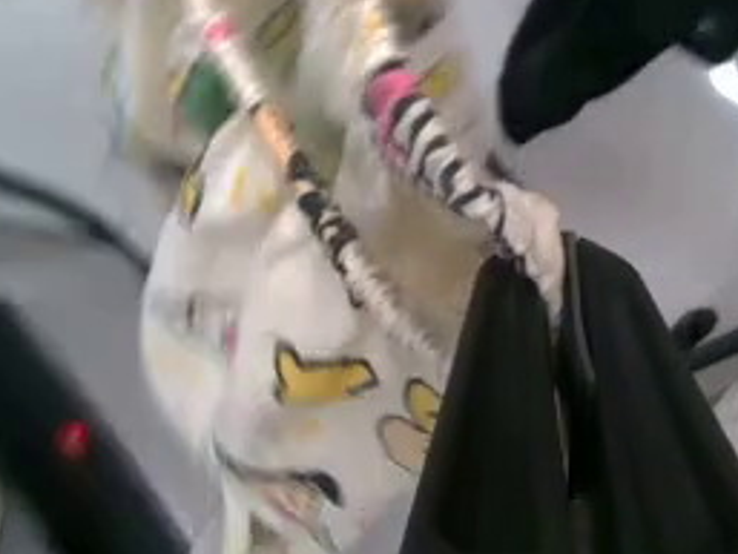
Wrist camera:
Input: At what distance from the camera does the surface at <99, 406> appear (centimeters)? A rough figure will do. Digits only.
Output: 77
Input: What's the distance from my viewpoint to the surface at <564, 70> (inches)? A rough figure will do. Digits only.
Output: 31
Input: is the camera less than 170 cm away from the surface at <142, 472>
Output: yes
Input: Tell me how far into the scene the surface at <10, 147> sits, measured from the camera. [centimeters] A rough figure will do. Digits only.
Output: 106
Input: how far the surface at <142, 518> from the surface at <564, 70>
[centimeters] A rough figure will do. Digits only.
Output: 51
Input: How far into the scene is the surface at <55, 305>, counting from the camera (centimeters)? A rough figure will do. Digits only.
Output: 80
